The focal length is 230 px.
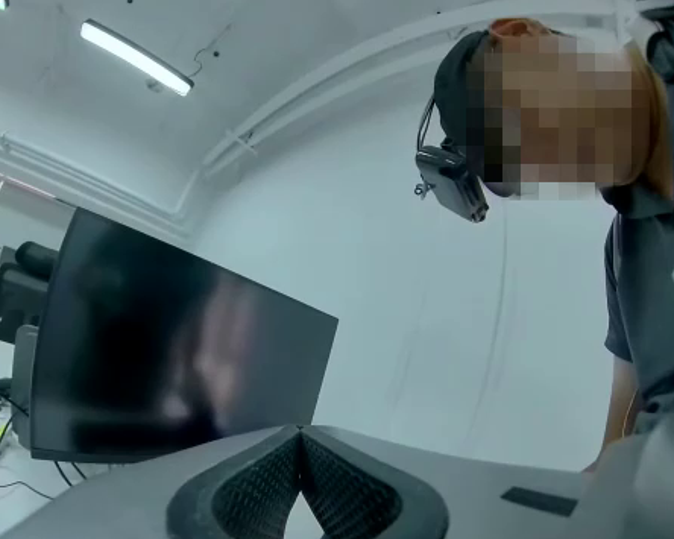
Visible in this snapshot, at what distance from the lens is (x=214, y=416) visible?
0.294 m

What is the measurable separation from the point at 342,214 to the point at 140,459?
1351 mm

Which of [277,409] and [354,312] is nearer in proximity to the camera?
[277,409]

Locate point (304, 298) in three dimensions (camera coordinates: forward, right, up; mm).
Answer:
(1247, -178, -157)

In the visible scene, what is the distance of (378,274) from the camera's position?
106.2 centimetres

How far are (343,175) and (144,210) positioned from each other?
220.5 centimetres

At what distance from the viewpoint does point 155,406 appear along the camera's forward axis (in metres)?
0.221

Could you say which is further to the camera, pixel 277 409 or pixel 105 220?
pixel 277 409

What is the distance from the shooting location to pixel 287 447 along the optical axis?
0.078m

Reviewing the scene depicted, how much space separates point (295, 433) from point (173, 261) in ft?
0.949

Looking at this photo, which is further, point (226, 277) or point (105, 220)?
point (226, 277)

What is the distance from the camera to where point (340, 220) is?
1343 millimetres

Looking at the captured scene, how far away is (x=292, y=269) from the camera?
1.395 metres

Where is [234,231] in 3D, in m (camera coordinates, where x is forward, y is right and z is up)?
(2.038, -0.946, 0.386)

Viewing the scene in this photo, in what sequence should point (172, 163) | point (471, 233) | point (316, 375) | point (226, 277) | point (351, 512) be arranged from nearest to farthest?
point (351, 512) < point (226, 277) < point (316, 375) < point (471, 233) < point (172, 163)

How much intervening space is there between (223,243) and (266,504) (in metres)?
2.310

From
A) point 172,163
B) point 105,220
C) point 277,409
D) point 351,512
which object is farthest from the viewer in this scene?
point 172,163

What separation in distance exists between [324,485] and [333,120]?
2316mm

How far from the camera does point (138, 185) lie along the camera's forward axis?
1.935m

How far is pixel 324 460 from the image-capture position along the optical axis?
7.2cm

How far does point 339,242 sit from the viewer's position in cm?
128.0

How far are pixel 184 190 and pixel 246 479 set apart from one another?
3.080m

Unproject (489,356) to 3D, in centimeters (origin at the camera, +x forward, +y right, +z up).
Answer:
(68.9, 52.4, -26.4)
